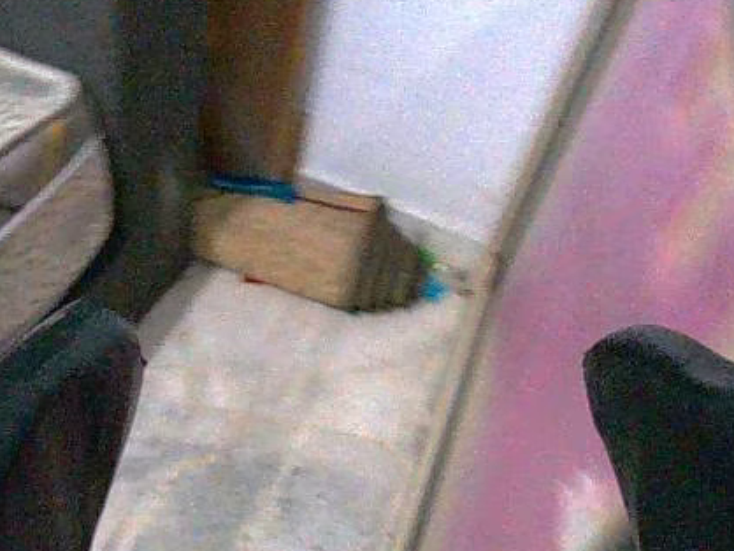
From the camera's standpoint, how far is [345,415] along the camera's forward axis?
100.0 cm

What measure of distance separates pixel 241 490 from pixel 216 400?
0.474ft

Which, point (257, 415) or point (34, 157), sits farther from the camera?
point (257, 415)

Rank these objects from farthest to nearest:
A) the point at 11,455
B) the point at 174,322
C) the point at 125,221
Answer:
the point at 174,322, the point at 125,221, the point at 11,455

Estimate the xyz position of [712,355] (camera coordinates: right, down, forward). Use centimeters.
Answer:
(4.1, 1.0, 8.9)

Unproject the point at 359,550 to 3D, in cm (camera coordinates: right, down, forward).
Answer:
(-1.0, 33.8, 86.0)

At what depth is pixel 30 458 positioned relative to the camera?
0.206 feet

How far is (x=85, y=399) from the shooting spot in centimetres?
7.6

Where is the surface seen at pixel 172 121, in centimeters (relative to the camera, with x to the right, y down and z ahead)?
(-25.5, -20.0, 92.0)

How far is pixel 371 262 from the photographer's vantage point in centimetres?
113.0

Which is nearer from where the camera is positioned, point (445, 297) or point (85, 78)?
point (85, 78)

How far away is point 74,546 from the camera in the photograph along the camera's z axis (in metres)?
0.07

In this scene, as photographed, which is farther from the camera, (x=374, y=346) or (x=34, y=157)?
(x=374, y=346)

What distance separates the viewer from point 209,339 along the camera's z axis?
1055 mm

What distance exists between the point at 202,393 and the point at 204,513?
184mm

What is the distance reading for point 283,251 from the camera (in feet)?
3.62

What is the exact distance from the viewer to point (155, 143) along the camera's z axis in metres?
0.90

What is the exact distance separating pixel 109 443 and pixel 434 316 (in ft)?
3.60

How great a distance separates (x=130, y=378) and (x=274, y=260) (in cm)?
102.6

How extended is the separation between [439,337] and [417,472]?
0.966 feet

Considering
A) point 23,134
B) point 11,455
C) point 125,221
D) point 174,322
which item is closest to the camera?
point 11,455

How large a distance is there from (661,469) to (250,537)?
0.83 metres

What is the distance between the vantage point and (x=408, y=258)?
3.903 feet
